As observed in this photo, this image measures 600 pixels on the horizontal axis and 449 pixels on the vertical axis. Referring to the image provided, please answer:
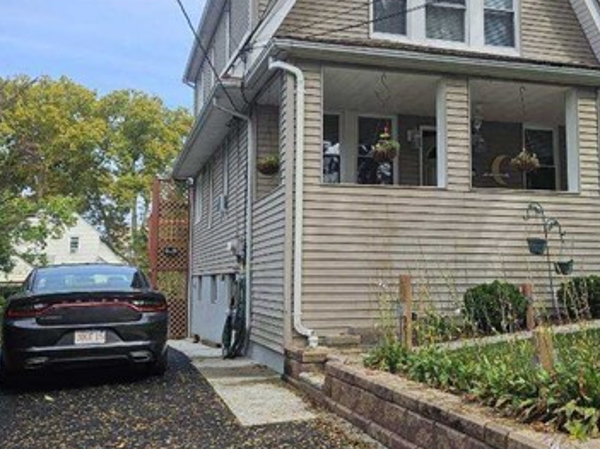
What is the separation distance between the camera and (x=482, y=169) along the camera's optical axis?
42.3 feet

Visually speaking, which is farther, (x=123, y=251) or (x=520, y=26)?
(x=123, y=251)

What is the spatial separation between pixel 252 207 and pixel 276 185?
20.1 inches

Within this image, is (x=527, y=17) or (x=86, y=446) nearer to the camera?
(x=86, y=446)

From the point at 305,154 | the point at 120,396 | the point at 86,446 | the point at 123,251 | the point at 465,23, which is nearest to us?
the point at 86,446

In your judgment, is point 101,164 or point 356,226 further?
point 101,164

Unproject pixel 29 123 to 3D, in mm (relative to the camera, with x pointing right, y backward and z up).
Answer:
(-13703, -36573, 5210)

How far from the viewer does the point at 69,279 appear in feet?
27.2

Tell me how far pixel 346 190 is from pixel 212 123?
4779mm

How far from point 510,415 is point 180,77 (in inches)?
734

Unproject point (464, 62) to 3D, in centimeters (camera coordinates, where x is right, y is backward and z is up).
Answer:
(229, -929, 227)

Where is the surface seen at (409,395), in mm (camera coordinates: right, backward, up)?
(753, -4678, -1168)

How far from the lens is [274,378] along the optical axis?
8578 millimetres

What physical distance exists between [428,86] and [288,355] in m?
4.76

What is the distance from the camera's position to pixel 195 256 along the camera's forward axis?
18244mm

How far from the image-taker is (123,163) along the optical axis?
40863 mm

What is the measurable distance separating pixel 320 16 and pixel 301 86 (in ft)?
9.92

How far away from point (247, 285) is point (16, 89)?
44.7 ft

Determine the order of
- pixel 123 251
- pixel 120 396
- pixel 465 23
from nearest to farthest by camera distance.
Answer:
pixel 120 396, pixel 465 23, pixel 123 251

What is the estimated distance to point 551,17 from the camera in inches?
475

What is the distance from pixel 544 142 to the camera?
13089mm

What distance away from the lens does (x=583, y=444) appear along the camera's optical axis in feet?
10.0

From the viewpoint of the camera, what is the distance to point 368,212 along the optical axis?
9080 millimetres
